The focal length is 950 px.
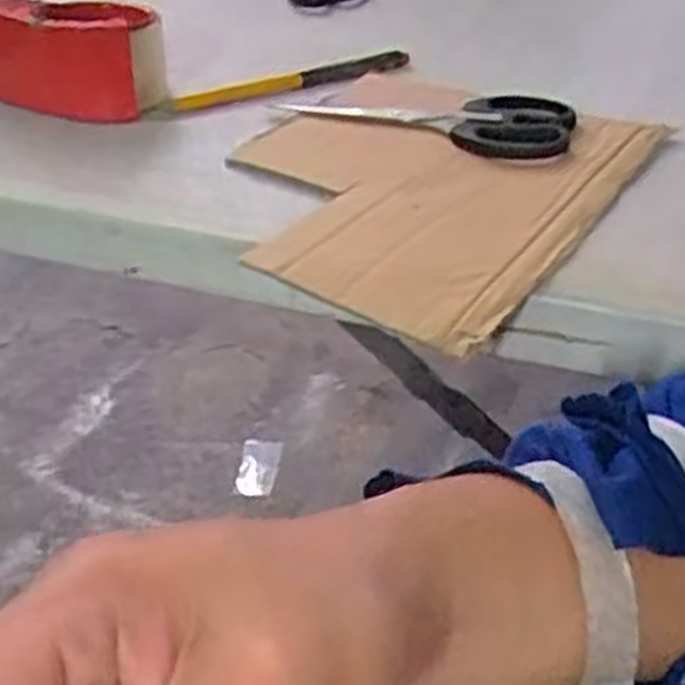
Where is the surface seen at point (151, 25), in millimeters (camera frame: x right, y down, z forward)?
(-120, -199, 586)

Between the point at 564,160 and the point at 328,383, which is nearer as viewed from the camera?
the point at 564,160

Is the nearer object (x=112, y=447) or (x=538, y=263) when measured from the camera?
(x=538, y=263)

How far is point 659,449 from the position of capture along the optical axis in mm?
313

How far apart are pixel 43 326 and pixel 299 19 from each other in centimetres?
117.0

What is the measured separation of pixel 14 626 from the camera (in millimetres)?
202

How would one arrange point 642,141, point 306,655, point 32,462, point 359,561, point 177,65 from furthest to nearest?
point 32,462, point 177,65, point 642,141, point 359,561, point 306,655

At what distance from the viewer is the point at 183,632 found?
20.8 centimetres

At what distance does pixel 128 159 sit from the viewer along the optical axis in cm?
53.7

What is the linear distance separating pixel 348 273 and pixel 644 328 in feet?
0.43

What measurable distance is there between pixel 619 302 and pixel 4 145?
1.170ft

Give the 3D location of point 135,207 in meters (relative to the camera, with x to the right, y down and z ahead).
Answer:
(-0.106, -0.070, 0.486)

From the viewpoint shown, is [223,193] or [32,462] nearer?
[223,193]

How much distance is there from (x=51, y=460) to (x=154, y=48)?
3.461 feet

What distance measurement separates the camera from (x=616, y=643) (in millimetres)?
294

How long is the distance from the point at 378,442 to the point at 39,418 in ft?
1.89

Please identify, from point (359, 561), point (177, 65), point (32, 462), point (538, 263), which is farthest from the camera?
point (32, 462)

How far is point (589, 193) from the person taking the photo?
0.48 meters

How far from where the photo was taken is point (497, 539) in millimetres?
280

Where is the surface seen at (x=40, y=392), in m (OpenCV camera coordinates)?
(-0.524, 0.085, 1.659)

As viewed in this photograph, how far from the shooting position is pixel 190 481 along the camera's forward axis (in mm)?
1447

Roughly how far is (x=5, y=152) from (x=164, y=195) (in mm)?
111

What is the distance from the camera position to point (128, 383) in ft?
5.46
